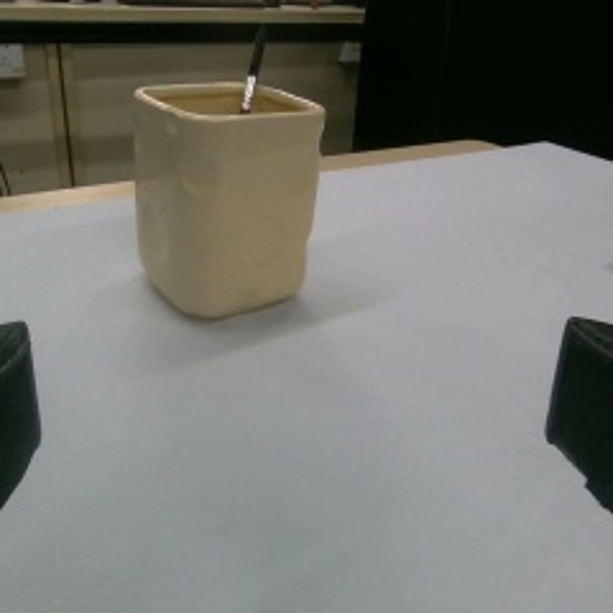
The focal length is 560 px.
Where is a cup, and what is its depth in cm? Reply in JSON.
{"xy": [231, 195], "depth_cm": 26.2}
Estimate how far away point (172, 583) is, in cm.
17.4
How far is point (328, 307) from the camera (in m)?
0.325
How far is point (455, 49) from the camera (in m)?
1.407
